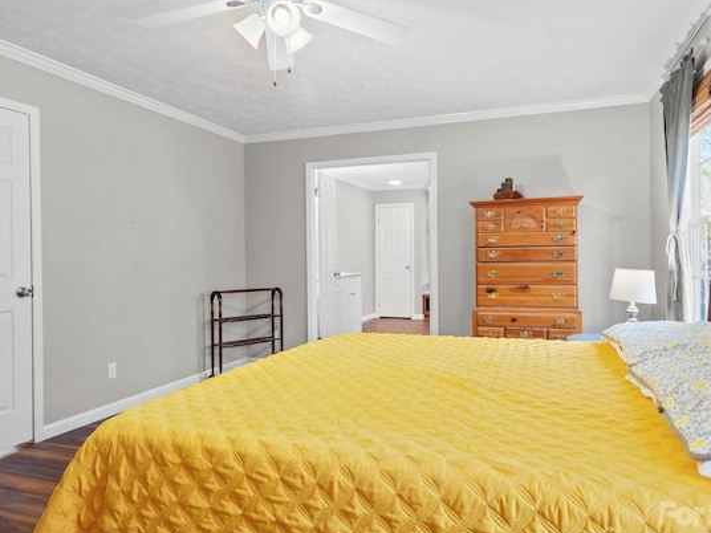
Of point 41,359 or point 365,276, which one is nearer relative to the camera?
point 41,359

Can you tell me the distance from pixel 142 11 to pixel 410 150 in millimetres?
2665

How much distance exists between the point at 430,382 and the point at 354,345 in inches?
34.6

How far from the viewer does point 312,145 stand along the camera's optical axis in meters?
5.03

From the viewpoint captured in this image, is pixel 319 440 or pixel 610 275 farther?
pixel 610 275

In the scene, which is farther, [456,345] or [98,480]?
[456,345]

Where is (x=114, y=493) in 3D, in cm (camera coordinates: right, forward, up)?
(-71, 151, -67)

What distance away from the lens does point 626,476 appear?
1140 mm

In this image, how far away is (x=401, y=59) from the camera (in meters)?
3.21

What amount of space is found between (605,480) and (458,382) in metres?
0.85

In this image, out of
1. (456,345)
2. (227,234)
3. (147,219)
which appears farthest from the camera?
(227,234)

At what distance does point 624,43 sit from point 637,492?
9.31 feet

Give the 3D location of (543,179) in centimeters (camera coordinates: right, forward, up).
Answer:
(163, 427, 76)

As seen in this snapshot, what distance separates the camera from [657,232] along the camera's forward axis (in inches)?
151

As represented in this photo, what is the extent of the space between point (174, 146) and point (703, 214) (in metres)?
4.02

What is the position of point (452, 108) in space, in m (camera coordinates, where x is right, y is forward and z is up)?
(0.85, 4.26, 1.37)

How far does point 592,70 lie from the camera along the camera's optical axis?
3.42 meters

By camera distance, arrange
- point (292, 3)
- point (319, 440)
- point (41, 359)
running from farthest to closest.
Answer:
1. point (41, 359)
2. point (292, 3)
3. point (319, 440)

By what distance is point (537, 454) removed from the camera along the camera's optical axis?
1267mm

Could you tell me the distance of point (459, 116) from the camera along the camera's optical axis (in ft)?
14.6

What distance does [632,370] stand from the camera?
1.86 meters

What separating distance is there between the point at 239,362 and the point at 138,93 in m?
2.70

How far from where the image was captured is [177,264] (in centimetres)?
440
